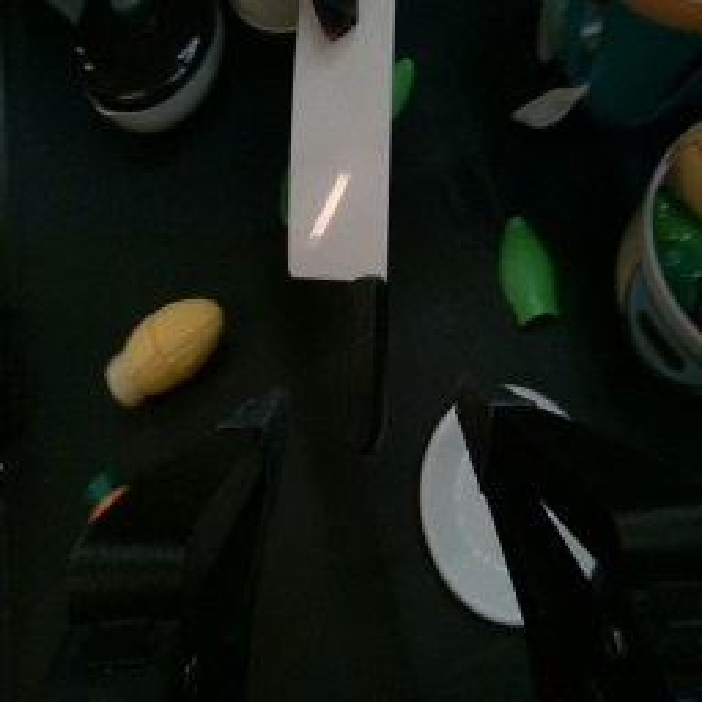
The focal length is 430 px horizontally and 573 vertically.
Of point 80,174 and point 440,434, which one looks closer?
point 440,434

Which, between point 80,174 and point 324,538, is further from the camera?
point 80,174

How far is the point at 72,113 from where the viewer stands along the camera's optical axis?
1.315 ft

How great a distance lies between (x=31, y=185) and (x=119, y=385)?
0.206 meters

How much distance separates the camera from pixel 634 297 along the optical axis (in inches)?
9.76

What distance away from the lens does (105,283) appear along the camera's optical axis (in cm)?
34.5

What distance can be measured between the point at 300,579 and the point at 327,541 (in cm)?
2.4

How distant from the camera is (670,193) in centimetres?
25.3

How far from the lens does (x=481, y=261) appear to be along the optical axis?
1.012 feet

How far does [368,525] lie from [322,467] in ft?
0.135

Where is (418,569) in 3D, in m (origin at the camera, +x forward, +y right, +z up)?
(0.261, 0.039, -0.100)

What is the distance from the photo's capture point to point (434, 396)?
0.287 m

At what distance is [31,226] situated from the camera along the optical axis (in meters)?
0.371

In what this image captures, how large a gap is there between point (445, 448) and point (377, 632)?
0.304ft

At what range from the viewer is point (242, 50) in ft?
1.293

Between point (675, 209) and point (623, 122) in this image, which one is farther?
point (623, 122)

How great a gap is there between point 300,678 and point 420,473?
117 mm

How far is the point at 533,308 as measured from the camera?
288 millimetres

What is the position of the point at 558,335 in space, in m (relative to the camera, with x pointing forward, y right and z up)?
(0.287, 0.137, 0.006)

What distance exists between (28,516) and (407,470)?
0.875 ft

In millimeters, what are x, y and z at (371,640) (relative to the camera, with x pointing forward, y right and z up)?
(254, 11, -129)
